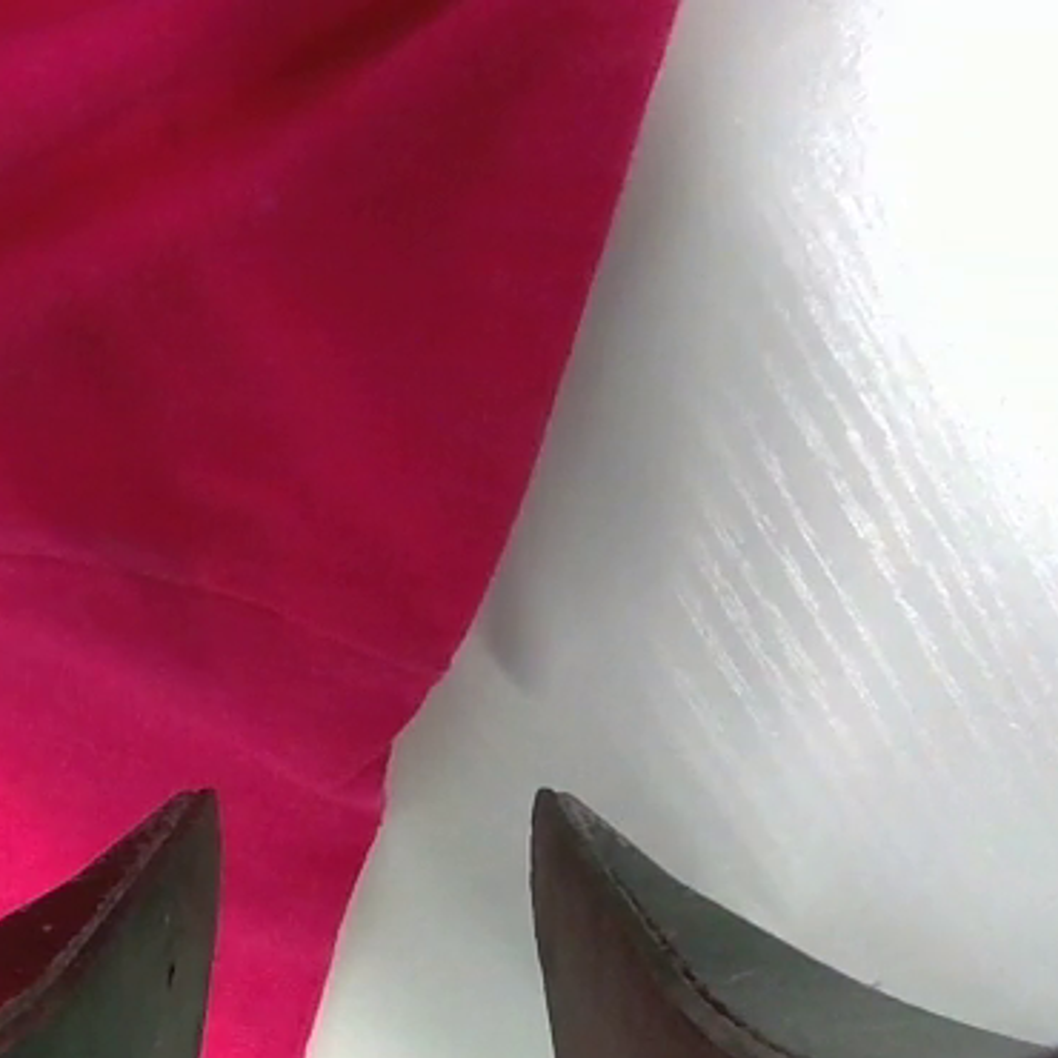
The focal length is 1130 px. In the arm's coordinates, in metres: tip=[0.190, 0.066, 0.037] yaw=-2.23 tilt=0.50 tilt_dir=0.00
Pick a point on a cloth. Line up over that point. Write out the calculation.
Cloth: at (4, 407)
Going straight down, the gripper lands at: (424, 701)
Error right in the image: about -0.065 m
Error up in the image: about 0.041 m
Image right, in the arm's axes = (cos(yaw), sin(yaw)) = (cos(-2.23), sin(-2.23)) = (-0.612, -0.790)
Image up, in the arm's axes = (-sin(yaw), cos(yaw)) = (0.790, -0.612)
Move = error right * image right + error up * image up = -0.065 * (-0.612, -0.790) + 0.041 * (0.790, -0.612) = (0.072, 0.026) m
New position = tip + move = (0.190, 0.066) + (0.072, 0.026) = (0.262, 0.092) m
Length of the move = sqrt(0.072^2 + 0.026^2) = 0.077 m
Lined up before moving (within 0.02 m)? 0.077 >= 0.02, so no
